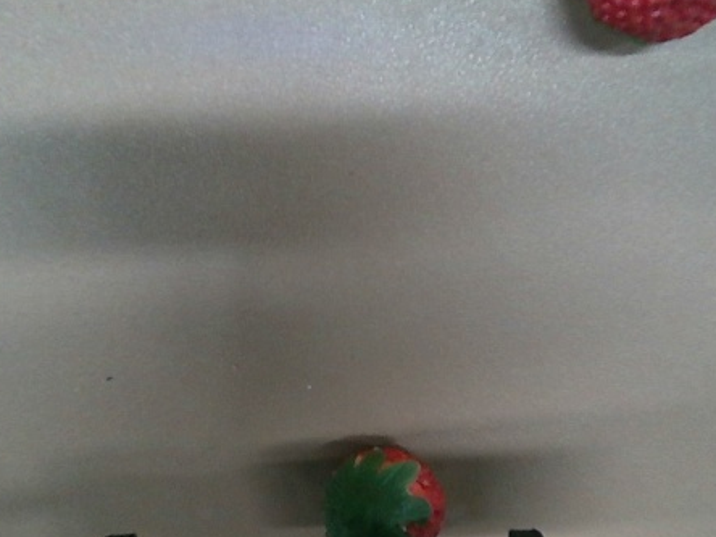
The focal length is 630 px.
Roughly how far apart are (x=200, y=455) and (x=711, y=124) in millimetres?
154

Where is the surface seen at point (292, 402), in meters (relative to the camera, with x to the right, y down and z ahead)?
(-0.018, 0.036, 0.166)

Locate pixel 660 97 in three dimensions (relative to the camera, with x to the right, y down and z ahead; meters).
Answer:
(0.068, -0.038, 0.142)

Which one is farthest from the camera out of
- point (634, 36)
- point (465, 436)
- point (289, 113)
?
point (465, 436)

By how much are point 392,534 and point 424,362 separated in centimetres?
4.4

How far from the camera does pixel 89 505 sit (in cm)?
17.7

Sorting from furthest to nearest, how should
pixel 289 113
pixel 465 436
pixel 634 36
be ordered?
pixel 465 436, pixel 289 113, pixel 634 36

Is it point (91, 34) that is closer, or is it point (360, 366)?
point (91, 34)

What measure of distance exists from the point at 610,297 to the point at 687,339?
0.080 ft

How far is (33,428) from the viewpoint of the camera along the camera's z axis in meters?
0.171

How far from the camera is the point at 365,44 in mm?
141

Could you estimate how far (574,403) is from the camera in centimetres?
16.3

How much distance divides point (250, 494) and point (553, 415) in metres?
0.088

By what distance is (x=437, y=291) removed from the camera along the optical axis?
0.512 ft

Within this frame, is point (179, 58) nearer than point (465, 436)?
Yes

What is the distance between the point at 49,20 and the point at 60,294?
2.52 inches

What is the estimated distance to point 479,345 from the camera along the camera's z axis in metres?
0.160

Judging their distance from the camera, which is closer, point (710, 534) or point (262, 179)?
point (262, 179)

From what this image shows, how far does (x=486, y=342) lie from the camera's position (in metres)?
0.159

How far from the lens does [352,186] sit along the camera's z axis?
150mm

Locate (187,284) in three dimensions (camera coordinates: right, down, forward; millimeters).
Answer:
(-43, 4, 158)

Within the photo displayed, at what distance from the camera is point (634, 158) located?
0.146m

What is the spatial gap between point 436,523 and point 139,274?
0.098 meters
